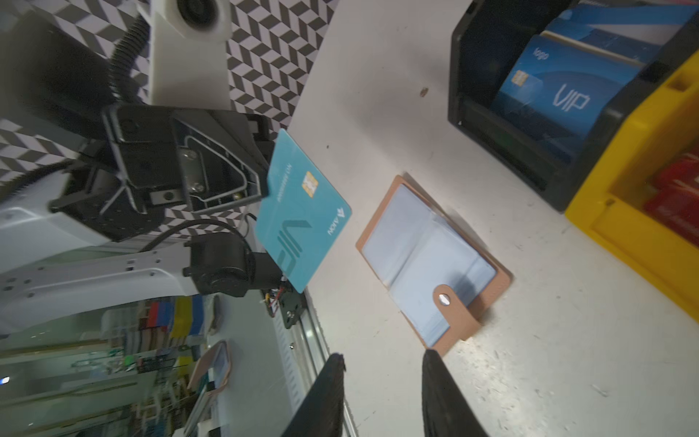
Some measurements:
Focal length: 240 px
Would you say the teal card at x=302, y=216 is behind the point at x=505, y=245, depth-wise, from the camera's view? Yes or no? no
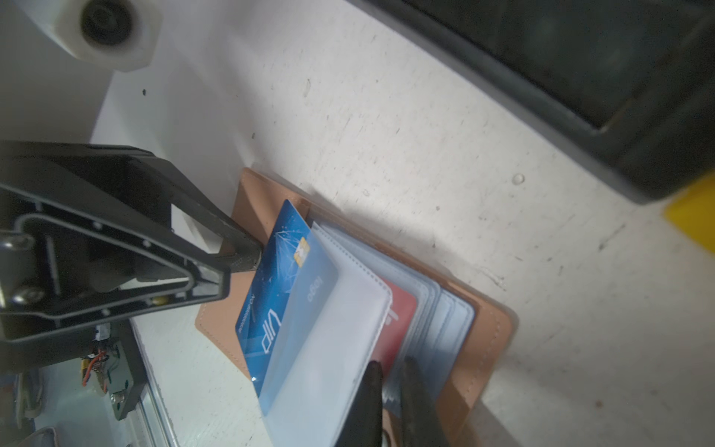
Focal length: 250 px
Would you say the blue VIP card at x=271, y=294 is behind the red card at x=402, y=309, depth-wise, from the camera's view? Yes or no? yes
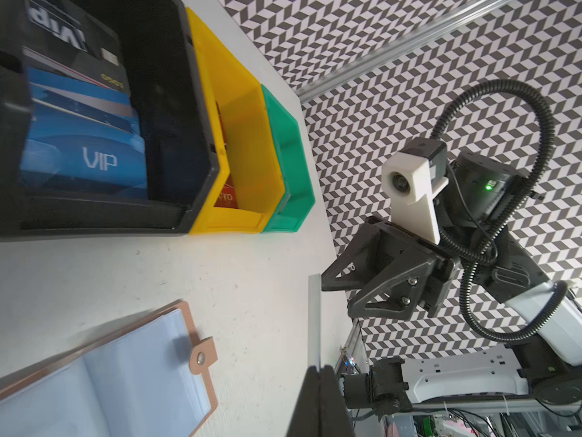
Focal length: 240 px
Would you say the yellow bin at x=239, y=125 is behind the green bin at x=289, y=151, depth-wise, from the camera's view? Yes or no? no
